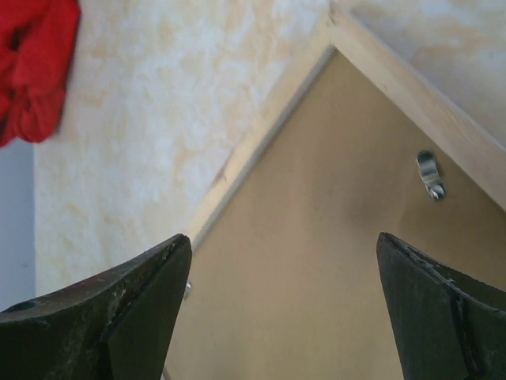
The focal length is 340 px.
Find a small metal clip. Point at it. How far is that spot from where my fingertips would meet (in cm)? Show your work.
Where the fingertips would meet: pixel (283, 239), depth ≈ 14.9 cm
Small metal clip: pixel (426, 161), depth ≈ 16.3 cm
Forward = object depth - fingertip depth = 16.3 - 14.9 = 1.4 cm
Right of the fingertips ≈ 6.8 cm
Down from the fingertips ≈ -3.5 cm
Total distance = sqrt(forward^2 + right^2 + down^2) = sqrt(1.4^2 + 6.8^2 + (-3.5)^2) = 7.8 cm
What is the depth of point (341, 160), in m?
0.193
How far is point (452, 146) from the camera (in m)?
0.157
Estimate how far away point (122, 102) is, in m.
0.336
